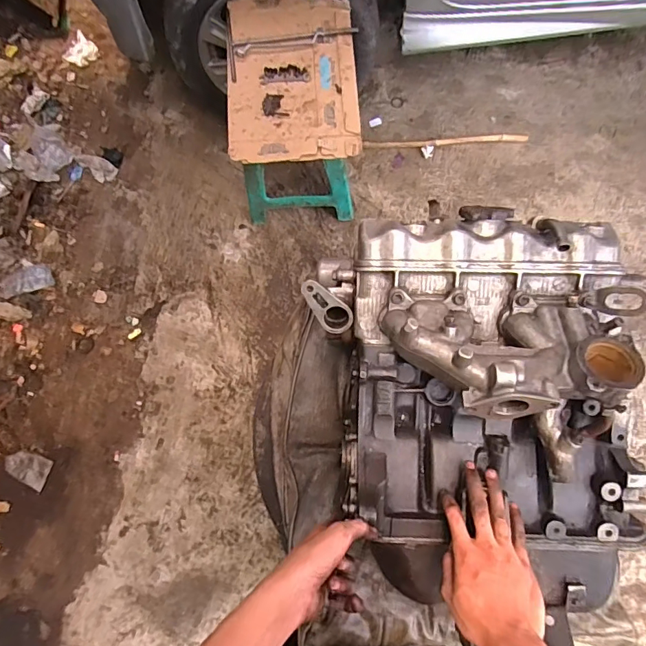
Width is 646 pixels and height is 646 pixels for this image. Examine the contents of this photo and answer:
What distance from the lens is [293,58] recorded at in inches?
40.72

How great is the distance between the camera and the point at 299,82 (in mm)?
1022

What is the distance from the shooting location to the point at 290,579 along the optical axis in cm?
41.5

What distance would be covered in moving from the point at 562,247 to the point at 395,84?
1.263 metres

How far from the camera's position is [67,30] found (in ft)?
4.980

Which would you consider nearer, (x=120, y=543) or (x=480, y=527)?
(x=480, y=527)

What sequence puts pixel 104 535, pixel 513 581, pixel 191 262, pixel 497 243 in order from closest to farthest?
pixel 513 581, pixel 497 243, pixel 104 535, pixel 191 262

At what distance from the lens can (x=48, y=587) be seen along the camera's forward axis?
1161mm

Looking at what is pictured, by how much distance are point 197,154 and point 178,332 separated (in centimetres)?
58.3

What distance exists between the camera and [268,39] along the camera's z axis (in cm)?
104.4

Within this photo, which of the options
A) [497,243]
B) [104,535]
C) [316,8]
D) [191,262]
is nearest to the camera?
[497,243]

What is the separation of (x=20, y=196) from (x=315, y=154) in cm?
98.4

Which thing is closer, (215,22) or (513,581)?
(513,581)

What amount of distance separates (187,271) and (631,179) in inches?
55.80

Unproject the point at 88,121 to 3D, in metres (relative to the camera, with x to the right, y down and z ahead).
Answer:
(-0.755, -0.651, 1.471)

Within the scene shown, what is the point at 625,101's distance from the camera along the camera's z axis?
151.6 cm

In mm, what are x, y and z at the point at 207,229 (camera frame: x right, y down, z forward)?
(-365, -293, 1436)

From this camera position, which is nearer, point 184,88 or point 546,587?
point 546,587

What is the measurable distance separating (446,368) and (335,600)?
0.264m

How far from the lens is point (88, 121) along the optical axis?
1.473 metres

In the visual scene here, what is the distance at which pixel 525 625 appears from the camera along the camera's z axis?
43.0 centimetres

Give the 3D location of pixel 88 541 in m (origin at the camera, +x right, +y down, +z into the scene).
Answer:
(-0.613, 0.573, 1.194)

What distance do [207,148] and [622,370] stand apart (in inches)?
53.34
